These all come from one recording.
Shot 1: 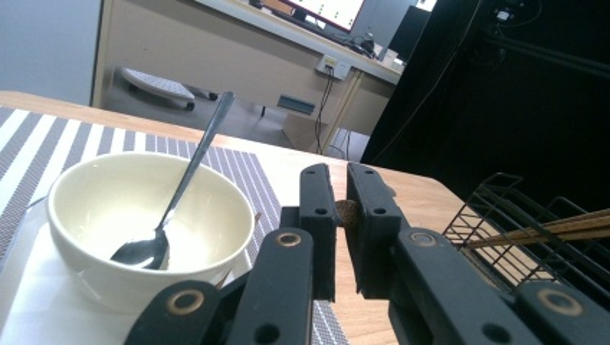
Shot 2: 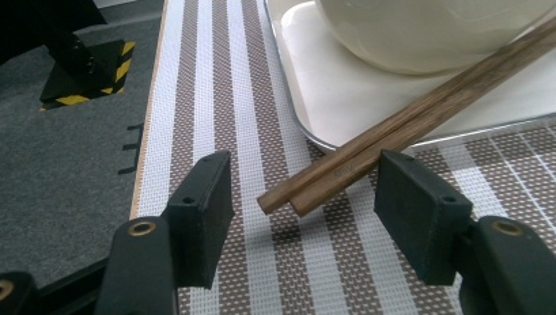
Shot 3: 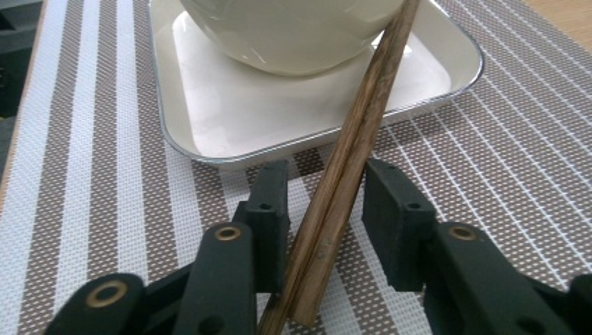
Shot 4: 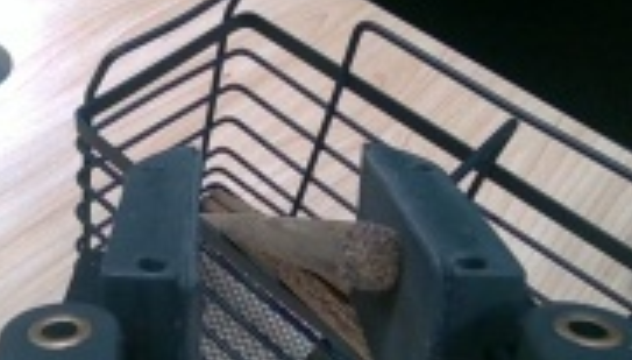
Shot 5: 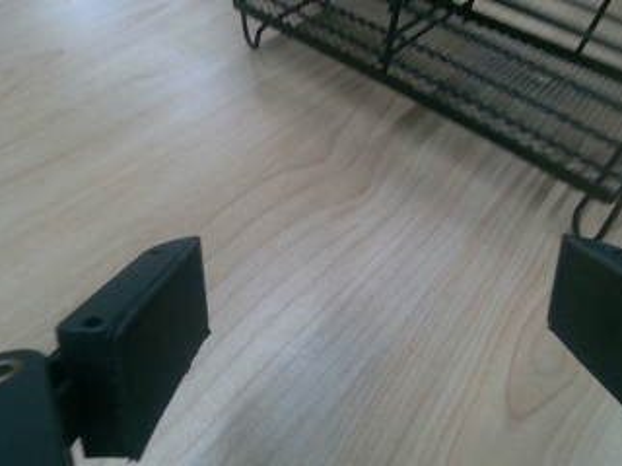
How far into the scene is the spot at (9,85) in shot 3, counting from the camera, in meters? The spot at (9,85) in shot 3 lies at roughly 1.060 metres from the camera.
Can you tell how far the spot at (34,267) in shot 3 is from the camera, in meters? The spot at (34,267) in shot 3 appears at a camera distance of 0.121 metres.
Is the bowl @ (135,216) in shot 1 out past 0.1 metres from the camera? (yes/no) yes
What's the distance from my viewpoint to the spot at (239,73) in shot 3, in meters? In camera coordinates, the spot at (239,73) in shot 3 has a depth of 0.169 metres.
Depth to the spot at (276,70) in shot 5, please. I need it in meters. The z-distance from the camera to the spot at (276,70) in shot 5 is 0.239 metres.
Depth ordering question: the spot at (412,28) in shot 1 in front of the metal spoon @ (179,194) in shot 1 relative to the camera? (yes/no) no
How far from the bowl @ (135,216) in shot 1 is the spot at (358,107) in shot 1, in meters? The distance from the spot at (358,107) in shot 1 to the bowl @ (135,216) in shot 1 is 1.712 metres.
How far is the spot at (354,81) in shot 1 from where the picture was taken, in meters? From where the picture was taken, the spot at (354,81) in shot 1 is about 1.724 metres away.
